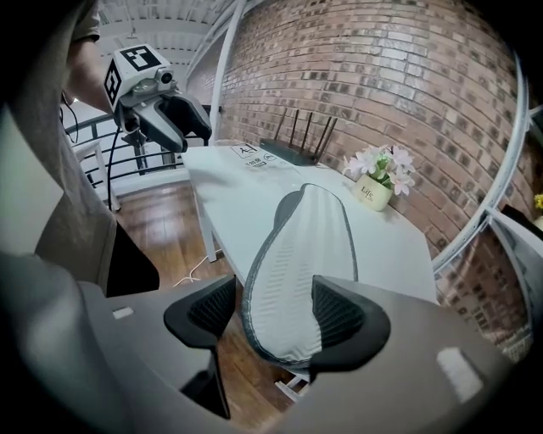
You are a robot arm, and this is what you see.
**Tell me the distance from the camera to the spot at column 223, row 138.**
144.5 centimeters

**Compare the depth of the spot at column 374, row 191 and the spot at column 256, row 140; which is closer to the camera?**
The spot at column 374, row 191

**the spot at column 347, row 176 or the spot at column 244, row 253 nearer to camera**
The spot at column 244, row 253

